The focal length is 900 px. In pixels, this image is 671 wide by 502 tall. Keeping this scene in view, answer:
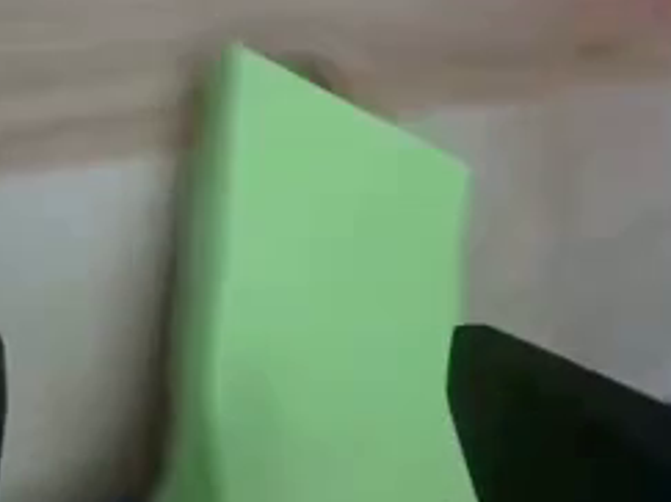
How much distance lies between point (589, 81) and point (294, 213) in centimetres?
14.8

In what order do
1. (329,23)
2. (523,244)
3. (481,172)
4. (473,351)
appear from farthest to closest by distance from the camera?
1. (523,244)
2. (481,172)
3. (329,23)
4. (473,351)

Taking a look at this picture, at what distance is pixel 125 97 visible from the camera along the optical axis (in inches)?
5.05

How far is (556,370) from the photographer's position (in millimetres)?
97

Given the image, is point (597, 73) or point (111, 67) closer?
point (111, 67)

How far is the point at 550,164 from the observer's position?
0.25 meters

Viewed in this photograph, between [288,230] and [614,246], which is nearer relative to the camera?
[288,230]

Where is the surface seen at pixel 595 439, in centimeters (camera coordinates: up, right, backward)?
(-1.6, 2.2, -8.4)

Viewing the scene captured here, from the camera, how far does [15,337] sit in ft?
0.38

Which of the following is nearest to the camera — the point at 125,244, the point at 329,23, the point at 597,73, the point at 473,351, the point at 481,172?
the point at 473,351

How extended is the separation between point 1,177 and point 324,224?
2.15 inches

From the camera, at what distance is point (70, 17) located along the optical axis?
0.388 ft

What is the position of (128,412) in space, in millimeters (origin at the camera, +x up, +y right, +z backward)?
(-25, -32, -135)

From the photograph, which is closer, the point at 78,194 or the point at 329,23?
the point at 78,194

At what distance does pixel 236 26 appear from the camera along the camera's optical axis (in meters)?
0.15

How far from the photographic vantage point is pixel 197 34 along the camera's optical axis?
139 millimetres

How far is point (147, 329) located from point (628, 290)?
0.20 meters

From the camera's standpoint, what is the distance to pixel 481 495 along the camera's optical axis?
4.14 inches

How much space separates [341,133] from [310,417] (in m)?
0.05

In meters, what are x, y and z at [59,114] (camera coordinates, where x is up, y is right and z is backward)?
(0.019, -0.038, -0.118)

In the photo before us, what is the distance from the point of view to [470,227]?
21.7 cm

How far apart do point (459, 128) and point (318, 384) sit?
8.4cm

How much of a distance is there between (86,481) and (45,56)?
6.2 cm
